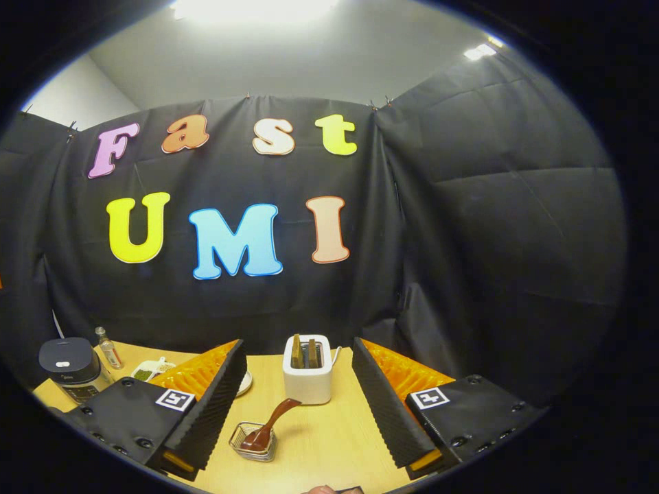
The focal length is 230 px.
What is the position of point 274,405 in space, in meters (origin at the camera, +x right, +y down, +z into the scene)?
(-0.132, 0.510, 0.453)

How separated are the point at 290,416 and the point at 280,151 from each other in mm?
1146

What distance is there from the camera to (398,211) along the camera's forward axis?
1.055 m

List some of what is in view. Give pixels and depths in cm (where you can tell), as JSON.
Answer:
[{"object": "toaster", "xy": [307, 367], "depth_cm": 47.8}, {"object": "wire chopstick holder", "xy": [252, 442]}]

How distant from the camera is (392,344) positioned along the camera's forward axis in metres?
0.959

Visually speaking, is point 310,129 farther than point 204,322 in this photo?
Yes

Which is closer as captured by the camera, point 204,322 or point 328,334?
point 204,322

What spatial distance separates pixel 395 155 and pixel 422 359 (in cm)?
112.2

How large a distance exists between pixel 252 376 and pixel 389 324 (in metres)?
0.698

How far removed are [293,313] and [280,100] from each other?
1251 mm

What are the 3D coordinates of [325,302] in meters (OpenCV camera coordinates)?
(-0.013, 0.302, 1.019)

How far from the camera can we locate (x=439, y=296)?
84.5 centimetres

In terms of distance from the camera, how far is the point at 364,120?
3.479 ft

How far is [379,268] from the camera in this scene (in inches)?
41.11

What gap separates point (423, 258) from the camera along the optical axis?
94.0 centimetres

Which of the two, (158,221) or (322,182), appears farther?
(322,182)

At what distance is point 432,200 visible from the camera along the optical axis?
86.0 cm

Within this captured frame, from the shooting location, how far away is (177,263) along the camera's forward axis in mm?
771
